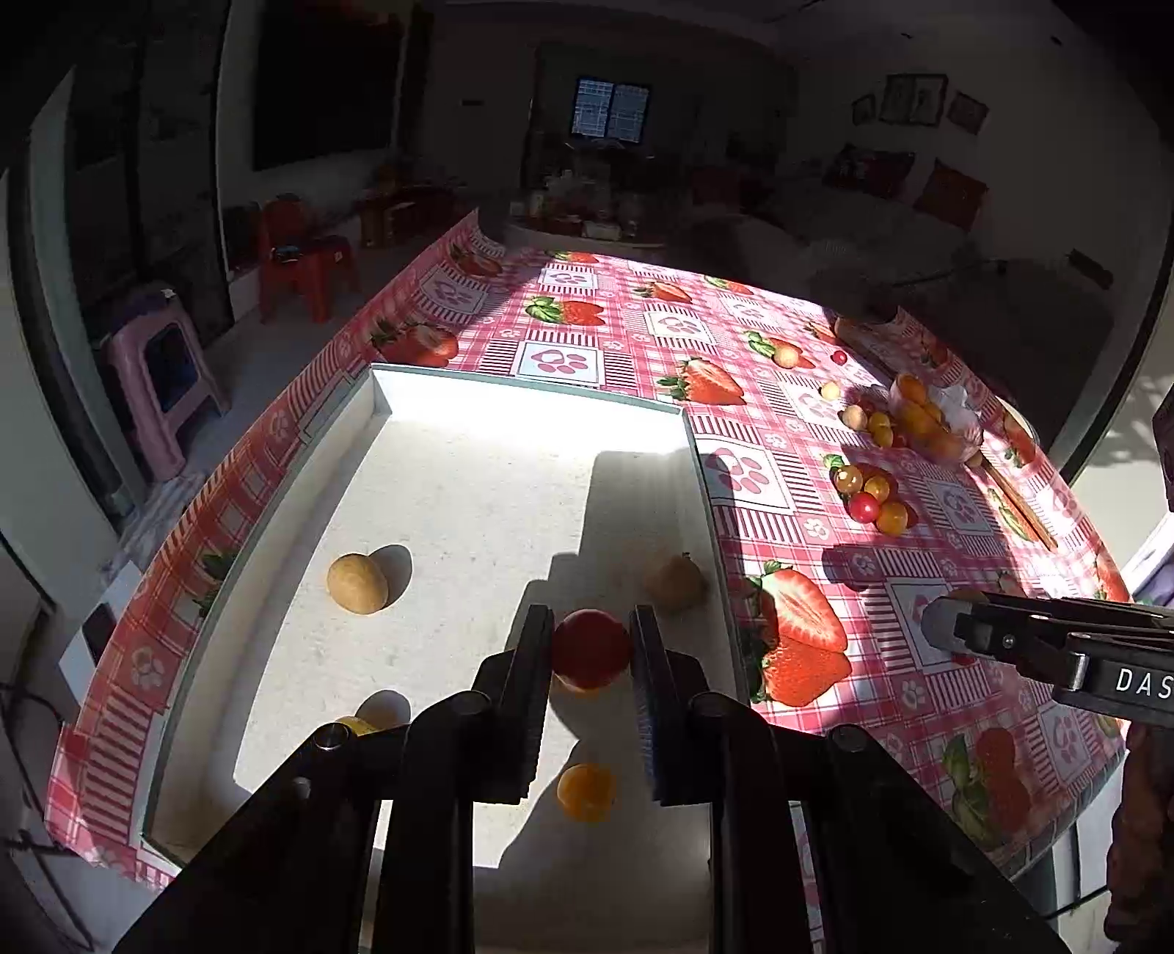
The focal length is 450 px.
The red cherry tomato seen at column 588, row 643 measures 2.1 centimetres across.
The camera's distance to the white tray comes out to 24.4 centimetres.
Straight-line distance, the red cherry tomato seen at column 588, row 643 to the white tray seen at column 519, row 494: 14.4 centimetres.
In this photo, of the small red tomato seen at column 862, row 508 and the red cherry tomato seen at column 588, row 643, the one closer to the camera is the red cherry tomato.
